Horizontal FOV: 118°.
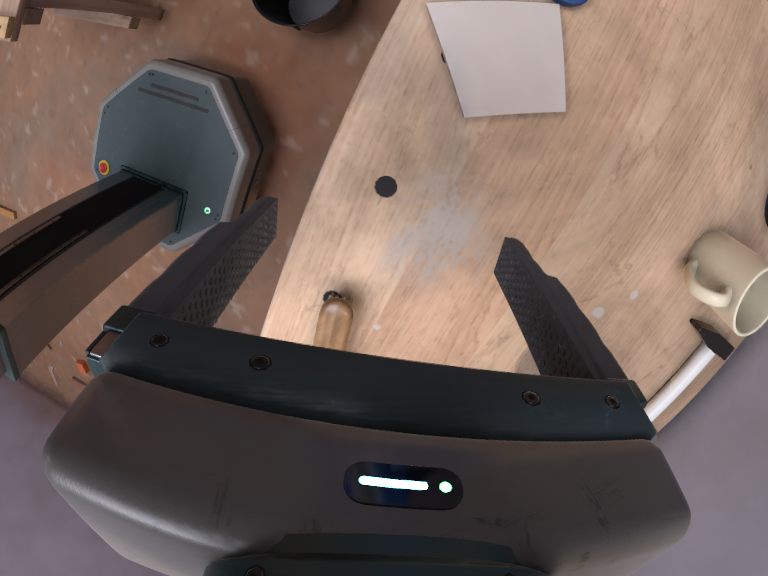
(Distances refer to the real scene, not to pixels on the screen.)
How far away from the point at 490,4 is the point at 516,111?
0.087 m

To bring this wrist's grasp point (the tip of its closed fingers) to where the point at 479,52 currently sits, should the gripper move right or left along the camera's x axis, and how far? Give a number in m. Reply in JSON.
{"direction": "right", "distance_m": 0.067}

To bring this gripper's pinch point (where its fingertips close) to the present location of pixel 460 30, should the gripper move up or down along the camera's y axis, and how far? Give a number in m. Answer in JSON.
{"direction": "up", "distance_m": 0.159}

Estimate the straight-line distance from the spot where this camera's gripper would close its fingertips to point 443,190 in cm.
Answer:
11.3

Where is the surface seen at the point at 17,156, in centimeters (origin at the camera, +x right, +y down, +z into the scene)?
(-173.7, -62.3, 106.8)

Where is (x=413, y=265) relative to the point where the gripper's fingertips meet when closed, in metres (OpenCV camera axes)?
(0.023, 0.010, 0.126)

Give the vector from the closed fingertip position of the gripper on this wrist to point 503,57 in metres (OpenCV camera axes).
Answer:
(0.086, -0.143, 0.026)

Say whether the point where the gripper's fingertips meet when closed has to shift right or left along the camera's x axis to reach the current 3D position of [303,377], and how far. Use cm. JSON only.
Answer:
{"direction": "left", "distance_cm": 1.9}

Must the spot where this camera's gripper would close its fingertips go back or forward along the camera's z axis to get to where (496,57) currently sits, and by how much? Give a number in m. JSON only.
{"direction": "forward", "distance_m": 0.026}

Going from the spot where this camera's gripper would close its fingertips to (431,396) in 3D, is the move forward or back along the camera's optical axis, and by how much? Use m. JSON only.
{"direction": "back", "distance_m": 0.134}

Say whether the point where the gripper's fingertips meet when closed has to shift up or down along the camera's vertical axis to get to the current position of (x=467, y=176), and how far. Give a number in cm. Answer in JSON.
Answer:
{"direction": "up", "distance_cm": 6.1}

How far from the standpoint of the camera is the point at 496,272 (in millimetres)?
208

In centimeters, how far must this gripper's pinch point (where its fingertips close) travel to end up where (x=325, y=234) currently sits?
12.7

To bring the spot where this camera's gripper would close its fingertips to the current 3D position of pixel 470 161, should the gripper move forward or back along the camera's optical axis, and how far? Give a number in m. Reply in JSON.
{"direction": "forward", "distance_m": 0.077}

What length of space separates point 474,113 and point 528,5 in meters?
0.101

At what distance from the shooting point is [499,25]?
219 millimetres

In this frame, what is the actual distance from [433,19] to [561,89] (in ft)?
0.368

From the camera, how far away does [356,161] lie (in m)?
0.287

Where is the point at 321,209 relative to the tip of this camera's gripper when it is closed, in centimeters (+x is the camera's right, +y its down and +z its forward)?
(-5.6, -3.7, 10.2)

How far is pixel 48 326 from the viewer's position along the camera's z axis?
1.585ft
